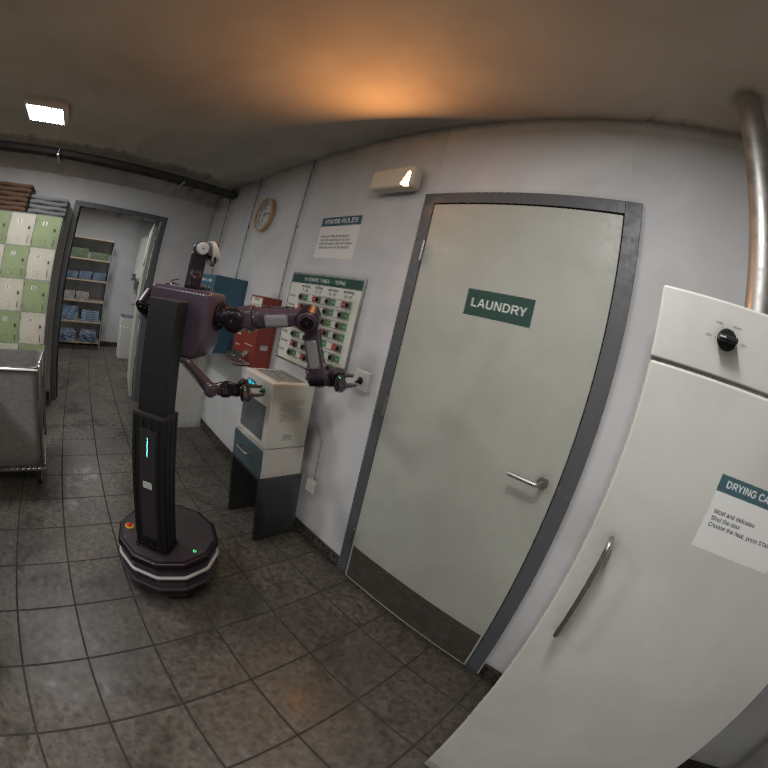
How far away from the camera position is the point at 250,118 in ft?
5.44

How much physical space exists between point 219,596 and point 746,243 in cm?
262.5

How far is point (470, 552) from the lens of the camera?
54.21 inches

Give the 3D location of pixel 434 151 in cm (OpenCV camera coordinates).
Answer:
(25.6, -117.8, 155.9)

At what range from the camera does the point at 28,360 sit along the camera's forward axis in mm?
1694

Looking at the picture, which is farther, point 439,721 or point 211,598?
point 211,598

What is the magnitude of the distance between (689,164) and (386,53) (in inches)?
47.72

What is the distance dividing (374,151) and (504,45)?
1171 millimetres

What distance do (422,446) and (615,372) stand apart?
0.86 m

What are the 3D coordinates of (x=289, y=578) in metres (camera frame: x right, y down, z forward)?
(-0.519, 1.068, 1.742)

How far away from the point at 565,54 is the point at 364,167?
1.38 m

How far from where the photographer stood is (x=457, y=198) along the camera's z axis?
4.799 feet

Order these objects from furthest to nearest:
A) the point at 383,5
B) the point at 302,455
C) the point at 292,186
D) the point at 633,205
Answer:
the point at 292,186, the point at 302,455, the point at 633,205, the point at 383,5

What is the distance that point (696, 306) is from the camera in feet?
1.50

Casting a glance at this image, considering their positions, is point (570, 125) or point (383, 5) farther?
point (570, 125)

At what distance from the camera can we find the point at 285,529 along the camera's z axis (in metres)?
2.14

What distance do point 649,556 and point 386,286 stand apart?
1.57 meters

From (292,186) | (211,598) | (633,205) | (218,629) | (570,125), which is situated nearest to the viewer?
(633,205)

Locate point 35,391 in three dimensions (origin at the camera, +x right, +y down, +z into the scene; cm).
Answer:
(-213.9, 4.6, 148.5)

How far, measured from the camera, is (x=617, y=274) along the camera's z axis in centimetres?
102.5

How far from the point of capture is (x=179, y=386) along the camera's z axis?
10.274 feet

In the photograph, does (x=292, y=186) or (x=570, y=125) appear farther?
(x=292, y=186)

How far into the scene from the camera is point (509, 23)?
68.1 cm
